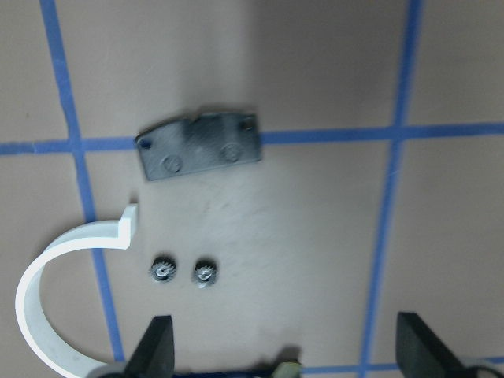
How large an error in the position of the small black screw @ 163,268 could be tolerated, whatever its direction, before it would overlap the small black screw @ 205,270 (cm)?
1.6
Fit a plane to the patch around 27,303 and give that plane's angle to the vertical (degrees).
6
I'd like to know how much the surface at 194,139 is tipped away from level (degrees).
3
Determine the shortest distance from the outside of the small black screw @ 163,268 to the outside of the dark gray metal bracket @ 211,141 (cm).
7.6
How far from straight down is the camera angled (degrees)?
22
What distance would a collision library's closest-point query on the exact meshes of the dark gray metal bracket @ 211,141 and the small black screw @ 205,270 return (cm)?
8.4
